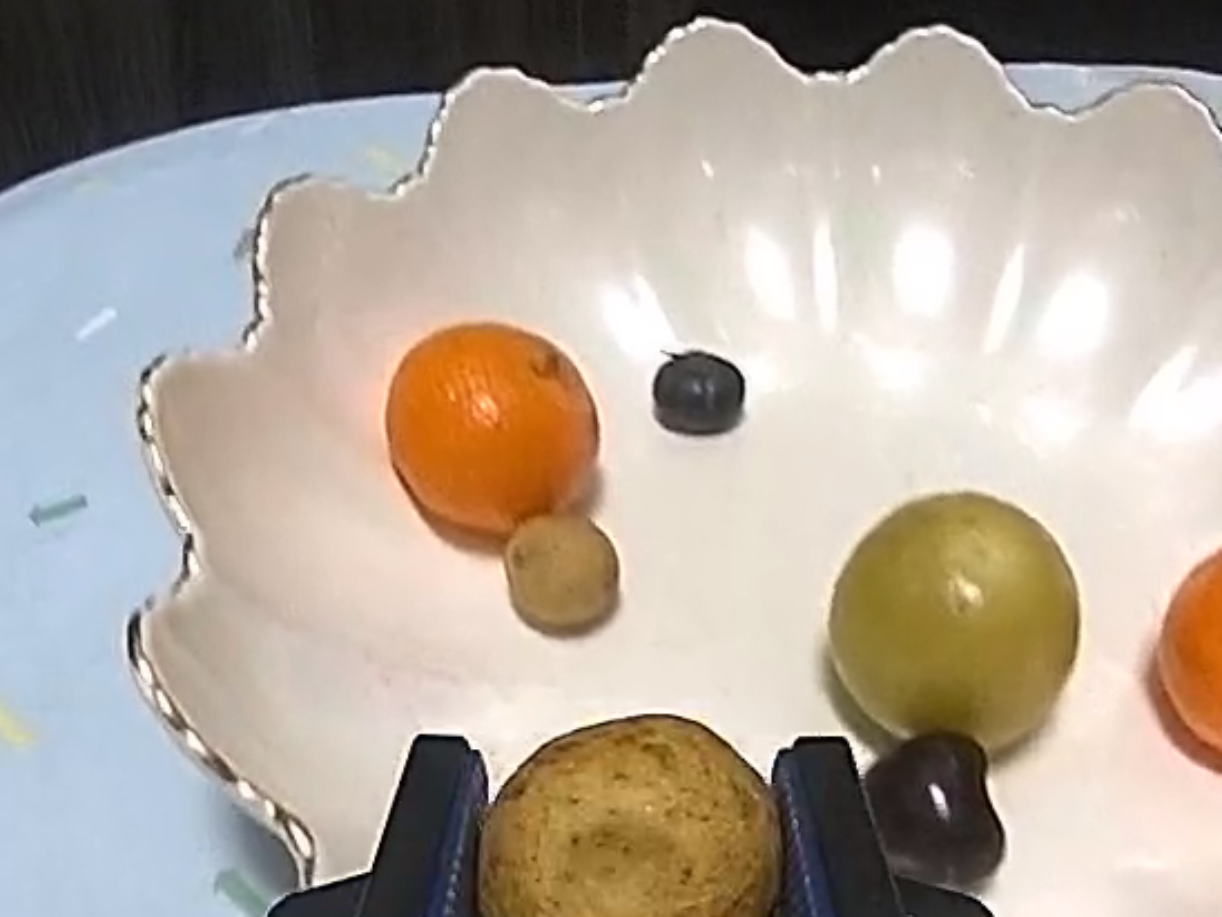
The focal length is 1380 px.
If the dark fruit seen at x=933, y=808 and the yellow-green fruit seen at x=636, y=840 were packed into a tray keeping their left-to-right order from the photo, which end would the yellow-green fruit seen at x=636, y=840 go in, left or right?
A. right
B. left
B
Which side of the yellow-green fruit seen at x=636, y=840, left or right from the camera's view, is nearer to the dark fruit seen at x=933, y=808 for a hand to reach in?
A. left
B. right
B
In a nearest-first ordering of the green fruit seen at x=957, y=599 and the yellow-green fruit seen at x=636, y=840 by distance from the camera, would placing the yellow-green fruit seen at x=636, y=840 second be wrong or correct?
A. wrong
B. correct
A
